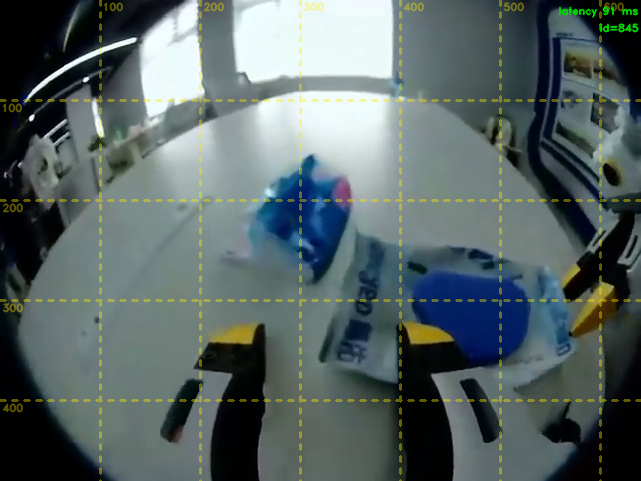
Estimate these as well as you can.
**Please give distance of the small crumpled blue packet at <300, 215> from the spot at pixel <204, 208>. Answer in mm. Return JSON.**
{"value_mm": 142}

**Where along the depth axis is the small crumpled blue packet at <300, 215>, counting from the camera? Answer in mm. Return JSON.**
{"value_mm": 195}

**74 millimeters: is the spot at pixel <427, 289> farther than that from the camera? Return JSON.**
{"value": true}

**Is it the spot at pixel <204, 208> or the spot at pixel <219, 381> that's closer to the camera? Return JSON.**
{"value": "spot at pixel <219, 381>"}

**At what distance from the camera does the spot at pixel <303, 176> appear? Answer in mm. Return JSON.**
{"value_mm": 215}

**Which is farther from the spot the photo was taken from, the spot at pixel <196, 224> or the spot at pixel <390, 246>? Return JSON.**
{"value": "spot at pixel <196, 224>"}

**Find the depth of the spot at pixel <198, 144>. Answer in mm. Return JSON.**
{"value_mm": 486}

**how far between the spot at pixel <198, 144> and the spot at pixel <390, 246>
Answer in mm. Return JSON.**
{"value_mm": 594}

